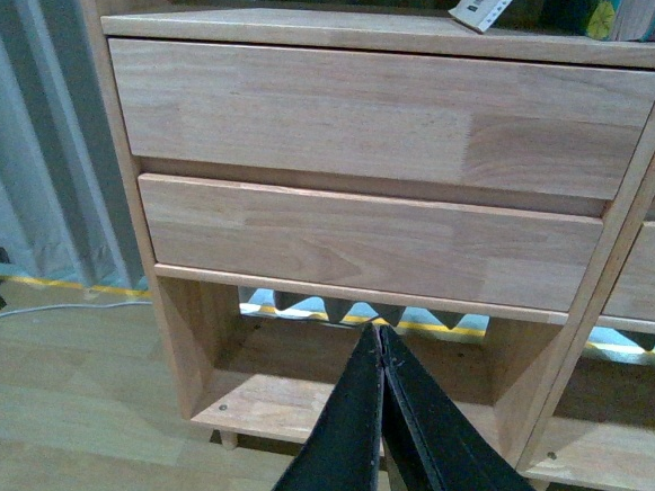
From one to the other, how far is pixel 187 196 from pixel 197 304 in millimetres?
292

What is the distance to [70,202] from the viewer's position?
45.14 inches

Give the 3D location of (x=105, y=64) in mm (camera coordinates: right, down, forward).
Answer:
(-238, -194, 482)

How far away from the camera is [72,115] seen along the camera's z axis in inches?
38.41

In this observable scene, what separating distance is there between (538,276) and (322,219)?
0.870ft

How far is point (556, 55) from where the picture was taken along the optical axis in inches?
15.91

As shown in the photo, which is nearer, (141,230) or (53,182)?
(141,230)

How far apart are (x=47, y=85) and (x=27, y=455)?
0.759m

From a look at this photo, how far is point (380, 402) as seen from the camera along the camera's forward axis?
0.075 metres

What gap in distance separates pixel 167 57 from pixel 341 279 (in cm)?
32.1

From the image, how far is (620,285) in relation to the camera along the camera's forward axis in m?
0.522

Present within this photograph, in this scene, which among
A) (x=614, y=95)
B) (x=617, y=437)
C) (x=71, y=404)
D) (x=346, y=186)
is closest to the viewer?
(x=614, y=95)

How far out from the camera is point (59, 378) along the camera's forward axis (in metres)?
1.011

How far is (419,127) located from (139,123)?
1.024ft

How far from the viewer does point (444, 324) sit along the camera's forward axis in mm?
1018

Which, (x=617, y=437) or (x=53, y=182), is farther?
(x=53, y=182)

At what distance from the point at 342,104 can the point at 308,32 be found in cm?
7.5

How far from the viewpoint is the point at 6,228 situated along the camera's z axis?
3.991 ft

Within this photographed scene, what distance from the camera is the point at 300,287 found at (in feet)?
1.949

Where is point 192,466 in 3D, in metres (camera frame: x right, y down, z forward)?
(-0.251, 0.411, 0.833)

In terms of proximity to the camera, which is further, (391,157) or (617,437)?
(617,437)

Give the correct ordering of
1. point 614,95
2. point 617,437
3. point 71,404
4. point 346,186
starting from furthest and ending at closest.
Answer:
point 71,404
point 617,437
point 346,186
point 614,95

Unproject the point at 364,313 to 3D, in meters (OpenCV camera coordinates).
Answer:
(0.088, 0.160, 1.056)
